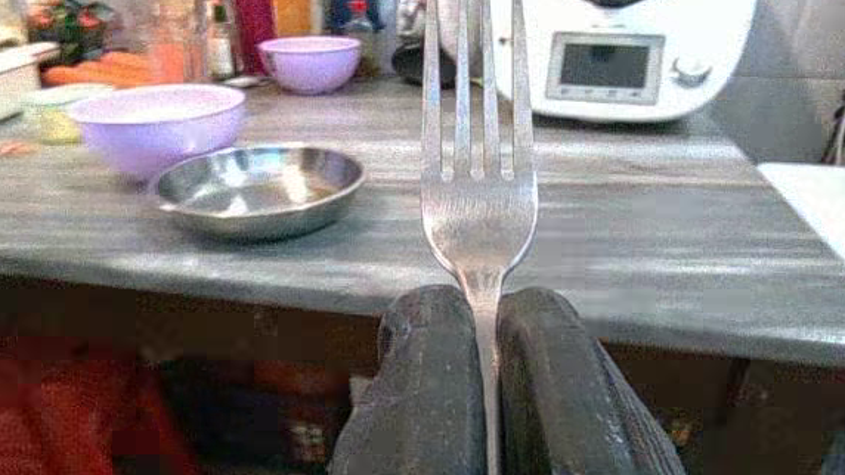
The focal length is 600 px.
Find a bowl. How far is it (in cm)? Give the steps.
Location: (148, 127)
Opposite edges: (89, 147), (242, 106)
Span in the image = √((242 - 89)² + (147 - 106)²) = 158 px
Physical span ≈ 12.4 cm
Distance = focal length × physical span / span in the image = 600 × 12.4 / 158 = 47.1 cm
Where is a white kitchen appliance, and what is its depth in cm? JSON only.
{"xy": [641, 22], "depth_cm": 64.6}
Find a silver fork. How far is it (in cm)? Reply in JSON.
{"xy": [480, 208], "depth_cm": 12.0}
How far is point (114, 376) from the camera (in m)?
0.751
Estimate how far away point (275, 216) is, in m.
0.387
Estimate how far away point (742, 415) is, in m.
0.363
